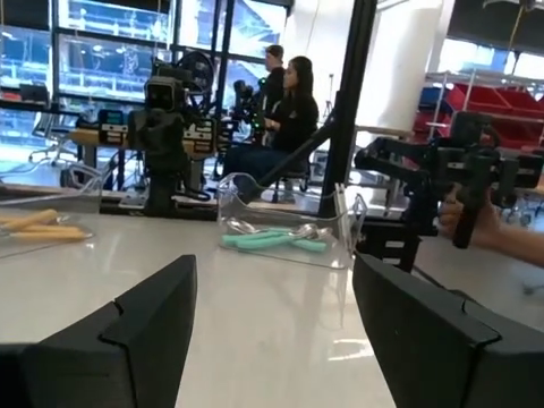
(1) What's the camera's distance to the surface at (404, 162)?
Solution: I'd estimate 73.3cm.
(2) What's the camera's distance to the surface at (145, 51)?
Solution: I'd estimate 385.8cm.
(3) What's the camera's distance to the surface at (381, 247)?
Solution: I'd estimate 85.7cm.
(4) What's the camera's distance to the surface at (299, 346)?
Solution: I'd estimate 39.9cm.
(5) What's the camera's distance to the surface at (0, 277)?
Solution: I'd estimate 43.0cm.
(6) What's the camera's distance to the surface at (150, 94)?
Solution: I'd estimate 56.1cm.
